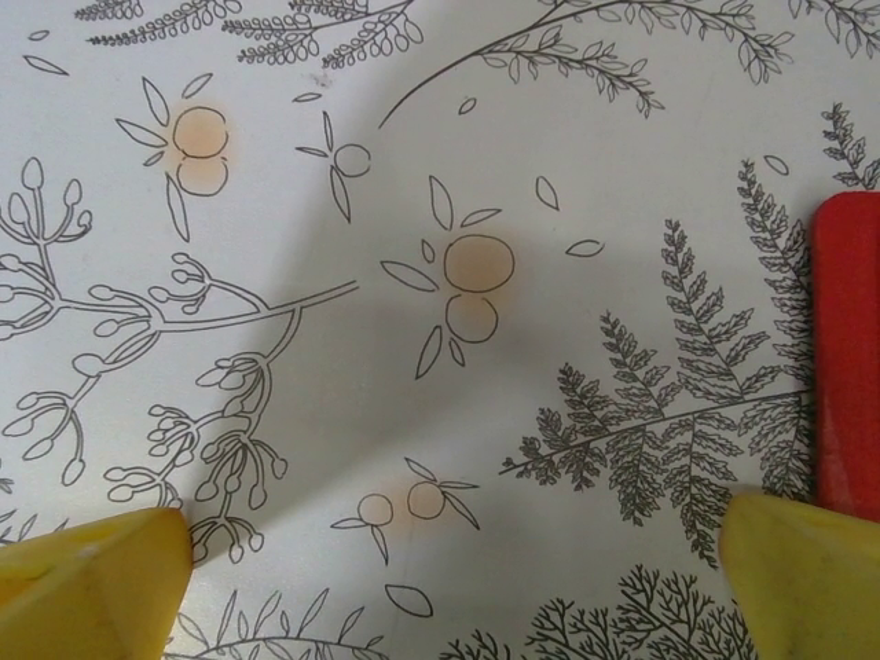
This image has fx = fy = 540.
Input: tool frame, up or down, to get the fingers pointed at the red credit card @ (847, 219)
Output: Up
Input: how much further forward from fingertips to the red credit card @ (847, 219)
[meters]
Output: About 0.024 meters
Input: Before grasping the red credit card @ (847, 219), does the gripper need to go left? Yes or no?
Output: No
